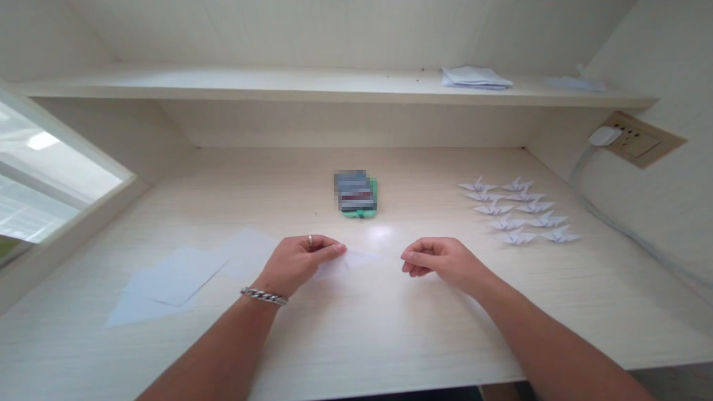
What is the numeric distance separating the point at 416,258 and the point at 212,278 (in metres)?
0.31

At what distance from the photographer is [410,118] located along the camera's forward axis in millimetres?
611

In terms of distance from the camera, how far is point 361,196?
0.45m

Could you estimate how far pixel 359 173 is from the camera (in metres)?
0.52

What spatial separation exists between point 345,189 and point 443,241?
252 millimetres

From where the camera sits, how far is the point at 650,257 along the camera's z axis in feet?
1.05

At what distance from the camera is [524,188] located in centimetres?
47.0

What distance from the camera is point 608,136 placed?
393 mm

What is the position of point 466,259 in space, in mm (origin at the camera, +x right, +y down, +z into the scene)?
(133, 95, 246)

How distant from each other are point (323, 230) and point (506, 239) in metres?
0.34

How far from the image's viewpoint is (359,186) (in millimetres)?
472

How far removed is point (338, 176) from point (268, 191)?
16.6 cm

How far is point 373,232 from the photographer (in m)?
0.41

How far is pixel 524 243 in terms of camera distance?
35.4 centimetres

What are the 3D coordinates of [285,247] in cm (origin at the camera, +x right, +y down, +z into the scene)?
(-8.5, 7.7, 28.1)

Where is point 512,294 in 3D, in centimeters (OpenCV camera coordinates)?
(17.6, 14.2, 22.0)

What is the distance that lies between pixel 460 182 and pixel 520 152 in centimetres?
30.7
